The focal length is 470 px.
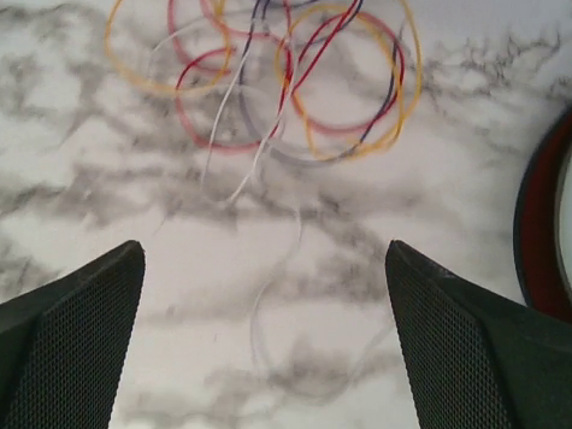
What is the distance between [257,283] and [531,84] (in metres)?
0.205

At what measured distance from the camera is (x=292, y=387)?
29.9cm

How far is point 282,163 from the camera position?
0.964 ft

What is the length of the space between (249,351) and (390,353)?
0.087 m

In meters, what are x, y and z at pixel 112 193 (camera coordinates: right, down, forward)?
(-0.112, -0.014, 0.302)

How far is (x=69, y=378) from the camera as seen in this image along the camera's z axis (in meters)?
0.094

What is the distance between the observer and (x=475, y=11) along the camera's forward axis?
283 millimetres

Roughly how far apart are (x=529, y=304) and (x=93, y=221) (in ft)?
0.876

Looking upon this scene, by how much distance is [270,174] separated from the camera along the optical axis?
295 mm

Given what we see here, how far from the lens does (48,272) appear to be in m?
0.307

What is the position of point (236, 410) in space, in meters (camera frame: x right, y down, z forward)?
(-0.031, 0.123, 0.302)

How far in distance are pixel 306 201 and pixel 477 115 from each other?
11.6cm

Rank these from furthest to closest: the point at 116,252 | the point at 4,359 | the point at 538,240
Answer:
the point at 538,240
the point at 116,252
the point at 4,359

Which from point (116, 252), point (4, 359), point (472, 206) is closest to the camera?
point (4, 359)

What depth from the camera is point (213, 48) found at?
29.3 cm

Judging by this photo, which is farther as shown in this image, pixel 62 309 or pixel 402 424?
pixel 402 424

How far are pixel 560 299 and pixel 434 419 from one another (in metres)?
0.192

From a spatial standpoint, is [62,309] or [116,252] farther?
[116,252]

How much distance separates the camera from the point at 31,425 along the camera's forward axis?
79mm

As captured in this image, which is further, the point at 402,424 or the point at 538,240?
the point at 402,424

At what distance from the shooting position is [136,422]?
0.307m

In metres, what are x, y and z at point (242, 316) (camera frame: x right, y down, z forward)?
(-0.027, 0.064, 0.299)
